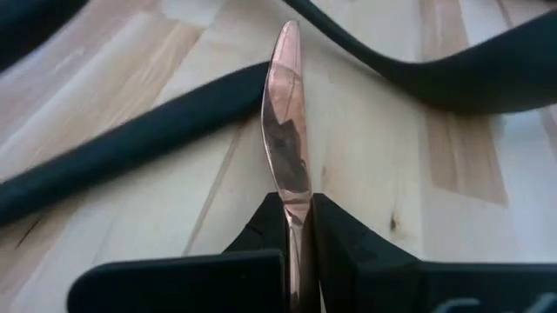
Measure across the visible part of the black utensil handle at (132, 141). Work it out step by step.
Actual size ~ 1.7 cm
Endpoints: (125, 124), (142, 162)
Apparent size = sqrt((142 - 125)**2 + (162 - 124)**2) = 42 px
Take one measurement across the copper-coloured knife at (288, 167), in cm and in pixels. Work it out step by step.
Actual size ~ 1.4 cm
Endpoints: (271, 168), (307, 166)
Apparent size = sqrt((307 - 271)**2 + (168 - 166)**2) = 36 px
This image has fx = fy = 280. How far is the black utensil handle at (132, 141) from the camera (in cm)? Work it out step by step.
Depth = focal length * actual size / apparent size = 280 * 1.7 / 42 = 11.3 cm
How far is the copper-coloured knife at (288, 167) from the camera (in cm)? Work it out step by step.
Depth = focal length * actual size / apparent size = 280 * 1.4 / 36 = 10.9 cm
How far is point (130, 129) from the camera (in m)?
0.11
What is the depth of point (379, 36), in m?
0.19
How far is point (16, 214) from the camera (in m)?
0.10
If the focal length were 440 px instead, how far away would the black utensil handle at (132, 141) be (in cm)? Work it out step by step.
Depth = focal length * actual size / apparent size = 440 * 1.7 / 42 = 17.8 cm
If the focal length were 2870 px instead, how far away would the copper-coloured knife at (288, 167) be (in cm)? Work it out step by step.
Depth = focal length * actual size / apparent size = 2870 * 1.4 / 36 = 111.6 cm
